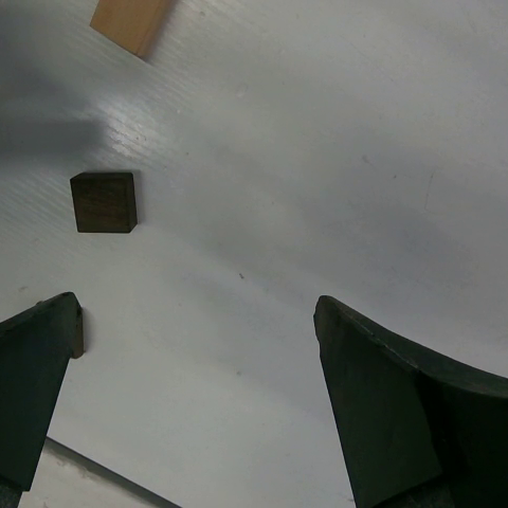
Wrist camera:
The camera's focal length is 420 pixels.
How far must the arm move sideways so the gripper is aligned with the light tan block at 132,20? Left: 0.030 m.
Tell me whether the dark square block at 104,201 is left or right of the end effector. Left.
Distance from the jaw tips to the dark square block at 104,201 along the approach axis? 0.077 m.
